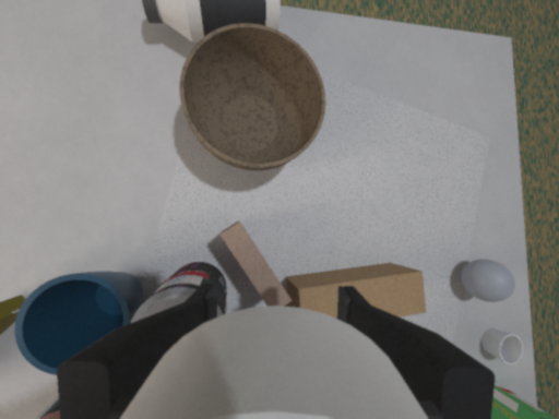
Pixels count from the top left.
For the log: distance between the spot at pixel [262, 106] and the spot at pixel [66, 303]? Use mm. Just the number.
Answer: 291
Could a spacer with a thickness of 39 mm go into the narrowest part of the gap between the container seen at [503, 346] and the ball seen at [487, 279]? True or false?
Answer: True
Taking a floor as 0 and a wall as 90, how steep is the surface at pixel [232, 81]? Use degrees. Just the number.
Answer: 49
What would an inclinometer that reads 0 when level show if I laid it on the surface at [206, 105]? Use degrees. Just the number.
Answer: 53
